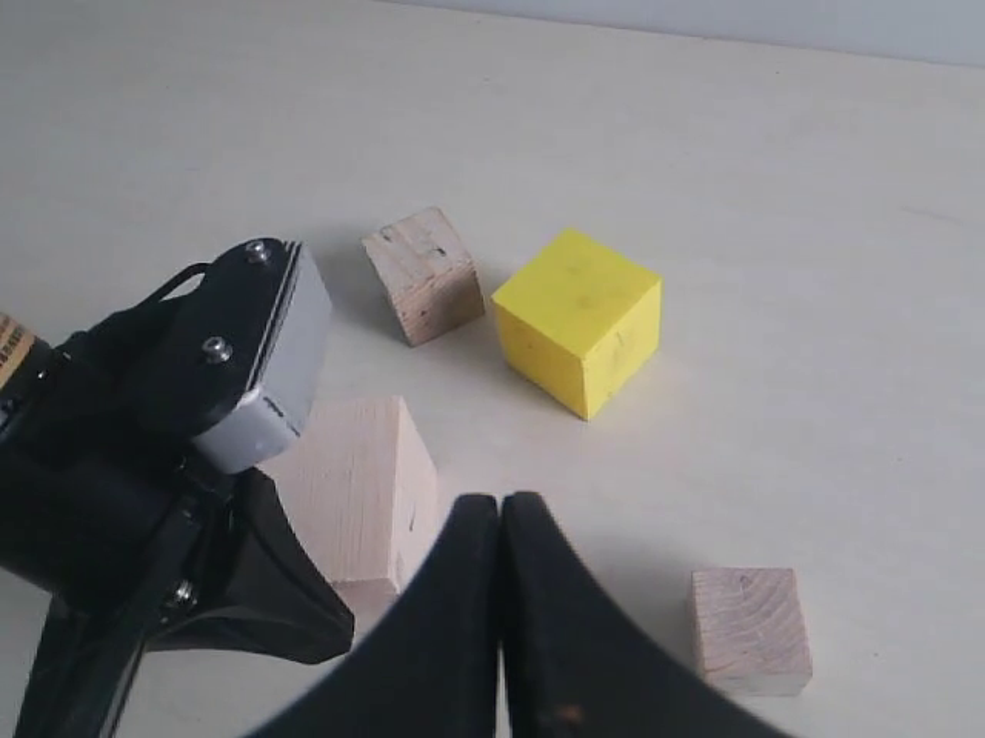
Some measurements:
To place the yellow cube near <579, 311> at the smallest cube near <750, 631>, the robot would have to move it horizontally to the right in the image.
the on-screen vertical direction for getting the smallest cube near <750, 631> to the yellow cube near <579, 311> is up
